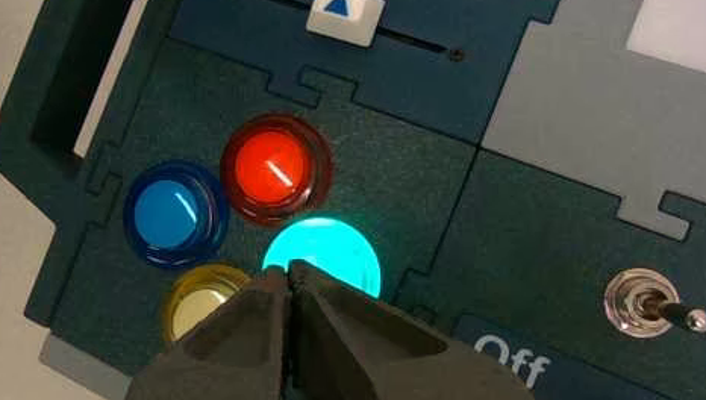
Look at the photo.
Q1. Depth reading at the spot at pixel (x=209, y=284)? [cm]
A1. 18.2

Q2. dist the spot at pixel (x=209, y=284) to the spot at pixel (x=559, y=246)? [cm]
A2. 9.4

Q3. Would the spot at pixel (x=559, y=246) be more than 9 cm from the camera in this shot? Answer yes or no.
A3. Yes

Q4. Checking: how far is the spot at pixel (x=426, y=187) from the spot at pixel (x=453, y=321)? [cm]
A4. 3.7

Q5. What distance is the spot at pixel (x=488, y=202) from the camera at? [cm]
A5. 18.0

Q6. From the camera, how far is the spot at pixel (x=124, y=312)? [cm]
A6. 18.9

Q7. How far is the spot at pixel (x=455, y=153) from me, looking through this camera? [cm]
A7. 18.2

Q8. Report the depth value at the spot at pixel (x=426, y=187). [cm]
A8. 18.2

